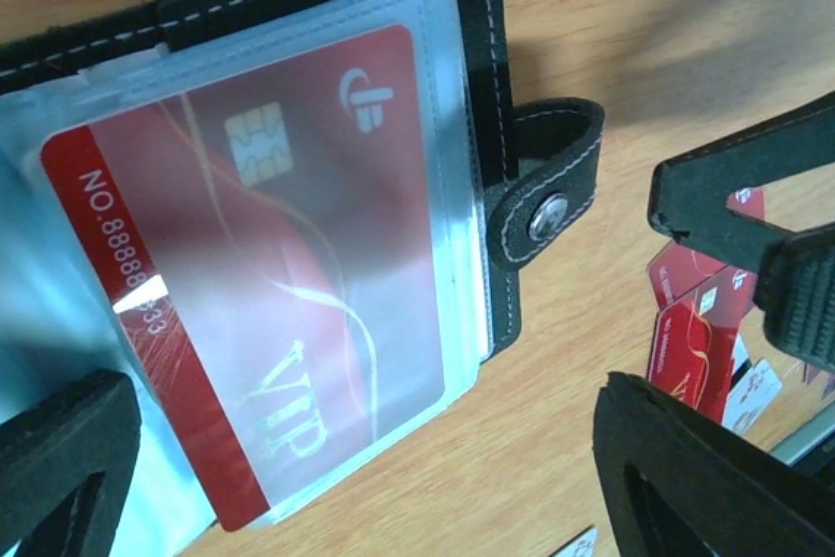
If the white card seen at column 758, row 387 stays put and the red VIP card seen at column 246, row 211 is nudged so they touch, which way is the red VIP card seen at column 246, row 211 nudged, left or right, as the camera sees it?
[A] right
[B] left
[A]
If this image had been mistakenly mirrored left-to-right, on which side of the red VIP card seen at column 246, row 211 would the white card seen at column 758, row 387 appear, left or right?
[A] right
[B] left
[B]
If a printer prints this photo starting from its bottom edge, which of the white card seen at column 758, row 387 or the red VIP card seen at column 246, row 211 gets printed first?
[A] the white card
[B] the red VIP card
[A]
